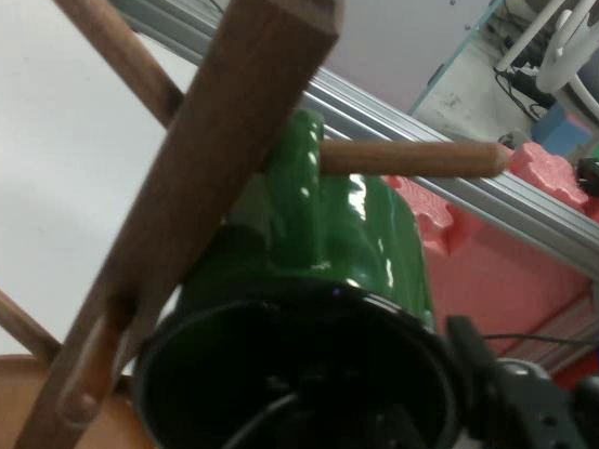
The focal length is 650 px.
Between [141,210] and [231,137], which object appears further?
[141,210]

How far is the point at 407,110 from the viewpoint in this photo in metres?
1.22

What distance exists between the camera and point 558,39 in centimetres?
172.5

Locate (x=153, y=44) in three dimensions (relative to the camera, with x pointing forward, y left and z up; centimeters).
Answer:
(69.4, 15.4, 18.9)

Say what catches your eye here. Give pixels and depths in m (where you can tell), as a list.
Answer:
- green mug (363, 242)
- peg (416, 158): 0.162 m

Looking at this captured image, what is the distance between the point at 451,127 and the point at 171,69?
1966 millimetres

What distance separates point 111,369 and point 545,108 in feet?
10.64

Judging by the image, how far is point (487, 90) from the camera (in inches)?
116.07

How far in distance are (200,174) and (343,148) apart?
0.04 metres

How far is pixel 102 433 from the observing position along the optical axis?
38.5cm

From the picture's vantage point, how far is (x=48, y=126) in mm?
561

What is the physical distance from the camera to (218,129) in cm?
14.9

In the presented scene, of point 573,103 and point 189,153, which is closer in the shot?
point 189,153

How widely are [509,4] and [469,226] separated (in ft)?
10.98

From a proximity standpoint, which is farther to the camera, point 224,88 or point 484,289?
point 484,289

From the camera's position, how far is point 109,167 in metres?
0.56

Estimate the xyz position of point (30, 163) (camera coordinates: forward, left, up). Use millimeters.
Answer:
(523, 212, 48)

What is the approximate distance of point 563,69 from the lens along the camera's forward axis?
168.1 cm
